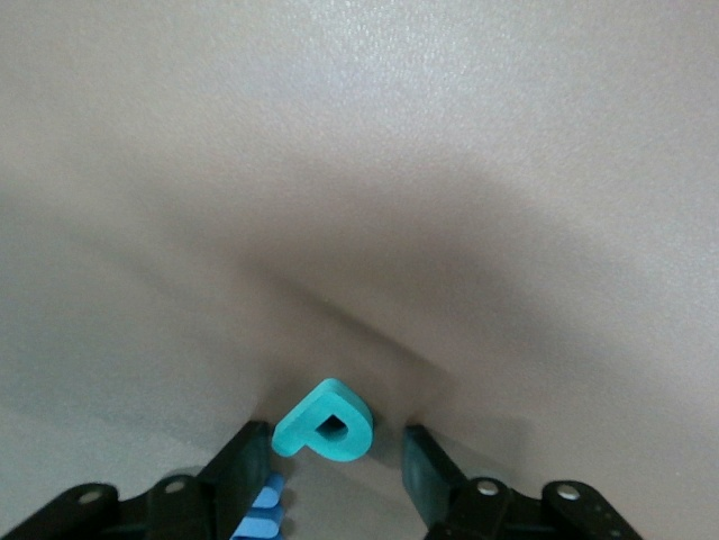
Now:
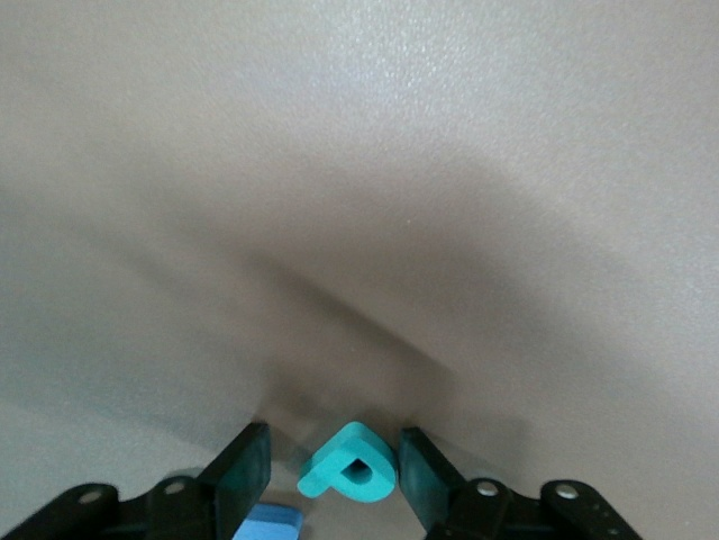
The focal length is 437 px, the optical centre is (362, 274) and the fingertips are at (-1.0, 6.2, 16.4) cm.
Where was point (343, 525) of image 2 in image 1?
[325, 489]
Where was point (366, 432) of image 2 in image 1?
[342, 387]
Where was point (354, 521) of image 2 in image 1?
[335, 485]
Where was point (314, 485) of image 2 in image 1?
[288, 443]
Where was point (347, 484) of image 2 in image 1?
[322, 442]
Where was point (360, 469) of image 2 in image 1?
[337, 428]
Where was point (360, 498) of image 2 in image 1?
[336, 458]
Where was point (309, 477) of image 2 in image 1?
[283, 434]
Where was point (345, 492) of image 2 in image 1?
[320, 450]
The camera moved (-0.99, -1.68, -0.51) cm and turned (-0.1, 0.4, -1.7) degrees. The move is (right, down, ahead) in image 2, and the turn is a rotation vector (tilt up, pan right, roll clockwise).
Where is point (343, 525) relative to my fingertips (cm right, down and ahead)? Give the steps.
Match in image 1: (325, 489)
Lens distortion: small
Without the rotation = (325, 489) rotated by (0.1, -0.4, 1.7) degrees = (316, 487)
Parallax in y = 487 - 525 = -38 px
Pixels from centre = 487 - 274 = 213 px
Depth = (focal length * move down - pixels from centre * move ahead) / parallax = (437 * (-1.68) - 213 * (-0.51)) / (-38) = (-734.16 - (-108.63)) / (-38) = -625.53 / (-38) = 16.5 cm
Right of the camera = (x - centre x) * depth / focal length = (343 - 362) * 16.5 / 437 = -0.7 cm
Down from the camera = (y - centre y) * depth / focal length = (525 - 274) * 16.5 / 437 = 9.5 cm
From the fingertips = (right, down, depth) - fingertips = (-0.7, 9.5, 16.5) - (-1.0, 6.2, 16.4) = (0.3, 3.3, 0.1) cm
Between the fingers? no
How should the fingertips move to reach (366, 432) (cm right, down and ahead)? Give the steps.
Match in image 1: (342, 387)
Lens distortion: small
Without the rotation = (342, 387) rotated by (0.1, -0.4, 1.7) degrees = (336, 386)
Parallax in y = 386 - 432 = -46 px
Pixels from centre = 386 - 274 = 112 px
Depth = (focal length * move down - pixels from centre * move ahead) / parallax = (437 * (-1.68) - 112 * (-0.51)) / (-46) = (-734.16 - (-57.12)) / (-46) = -677.04 / (-46) = 14.7 cm
Right of the camera = (x - centre x) * depth / focal length = (366 - 362) * 14.7 / 437 = 0.1 cm
Down from the camera = (y - centre y) * depth / focal length = (432 - 274) * 14.7 / 437 = 5.3 cm
From the fingertips = (right, down, depth) - fingertips = (0.1, 5.3, 14.7) - (-1.0, 6.2, 16.4) = (1.1, -0.9, -1.7) cm
Between the fingers? maybe
